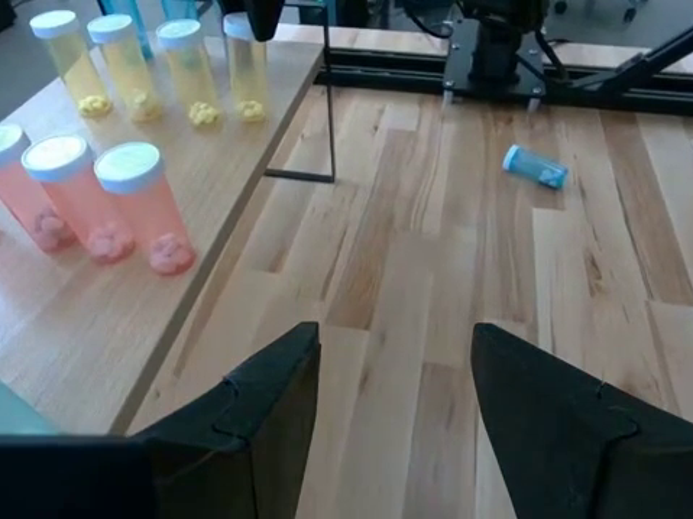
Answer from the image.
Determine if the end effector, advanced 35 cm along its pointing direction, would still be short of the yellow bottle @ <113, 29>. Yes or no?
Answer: no
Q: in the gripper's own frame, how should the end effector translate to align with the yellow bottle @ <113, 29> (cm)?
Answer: 16.0 cm left, 9.3 cm up
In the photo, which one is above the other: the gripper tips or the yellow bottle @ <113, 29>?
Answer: the yellow bottle @ <113, 29>
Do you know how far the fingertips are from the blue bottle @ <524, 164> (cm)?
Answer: roughly 43.0 cm
